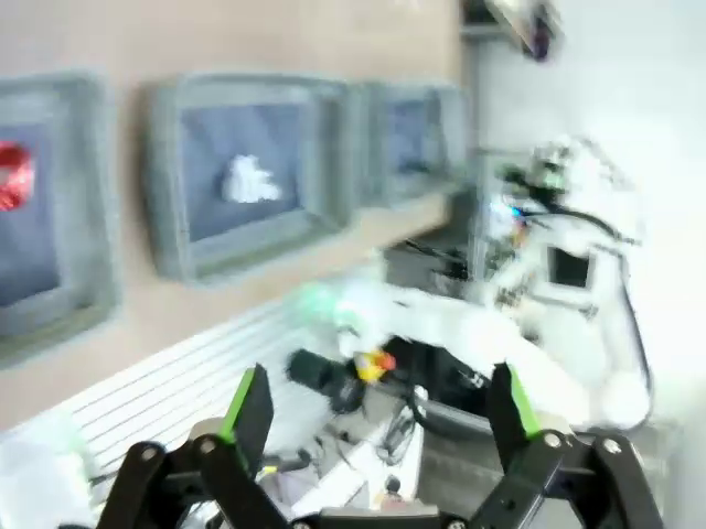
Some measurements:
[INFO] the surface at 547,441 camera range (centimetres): 9.1
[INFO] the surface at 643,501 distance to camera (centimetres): 6.3
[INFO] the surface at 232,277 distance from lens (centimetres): 41.9
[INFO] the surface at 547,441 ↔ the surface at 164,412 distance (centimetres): 68.4
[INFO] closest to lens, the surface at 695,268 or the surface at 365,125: surface at 365,125
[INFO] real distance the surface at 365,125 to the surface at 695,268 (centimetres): 331.8
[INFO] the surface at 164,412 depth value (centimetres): 61.5
